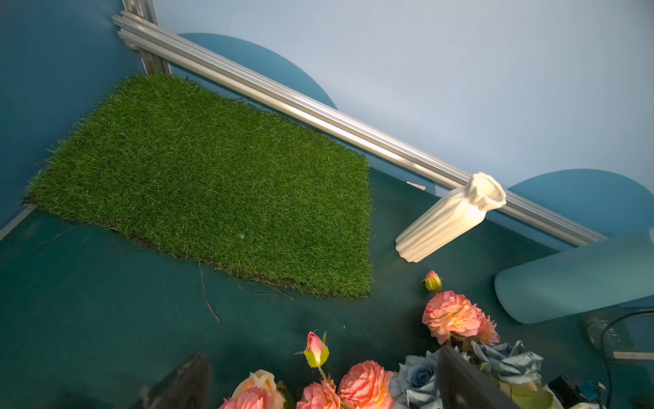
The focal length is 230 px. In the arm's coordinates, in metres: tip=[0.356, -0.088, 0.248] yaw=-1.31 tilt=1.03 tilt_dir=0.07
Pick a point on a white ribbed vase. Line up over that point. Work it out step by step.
White ribbed vase: at (457, 212)
Going straight down, the gripper lands at: (266, 362)
Offset right in the image ≈ 0.214 m
Offset up in the image ≈ 0.158 m
Image right, in the arm's axes = (cos(yaw), sin(yaw)) = (cos(-1.31), sin(-1.31)) = (0.258, -0.966)
Image up, in the arm's axes = (-sin(yaw), cos(yaw)) = (0.966, 0.258)
Move = offset right × image right + offset up × image up = 0.214 × (0.258, -0.966) + 0.158 × (0.966, 0.258) = (0.208, -0.166) m
Target = tip + move = (0.356, -0.088) + (0.208, -0.166) = (0.564, -0.254) m
Length of the move = √(0.208² + (-0.166)²) = 0.266 m
Lined up to begin with (within 0.02 m)? 0.266 ≥ 0.02, so no
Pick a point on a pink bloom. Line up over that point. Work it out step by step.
Pink bloom: at (364, 384)
Going straight down, the gripper lands at: (266, 362)
Offset right in the image ≈ 0.104 m
Offset up in the image ≈ -0.021 m
Image right, in the arm's axes = (cos(yaw), sin(yaw)) = (cos(-1.31), sin(-1.31)) = (0.258, -0.966)
Image up, in the arm's axes = (-sin(yaw), cos(yaw)) = (0.966, 0.258)
Move = offset right × image right + offset up × image up = 0.104 × (0.258, -0.966) + (-0.021) × (0.966, 0.258) = (0.007, -0.106) m
Target = tip + move = (0.356, -0.088) + (0.007, -0.106) = (0.363, -0.194) m
Length of the move = √(0.007² + (-0.106)²) = 0.106 m
Lined up to begin with (within 0.02 m)? 0.106 ≥ 0.02, so no
